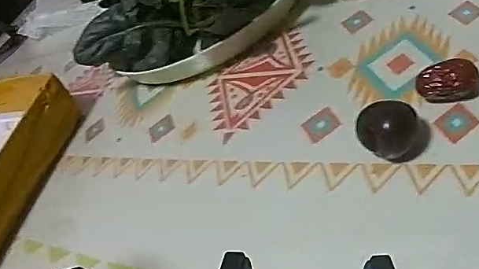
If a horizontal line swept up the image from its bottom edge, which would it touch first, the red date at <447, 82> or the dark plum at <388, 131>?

the dark plum

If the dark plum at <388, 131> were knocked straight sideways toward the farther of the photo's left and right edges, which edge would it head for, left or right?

left

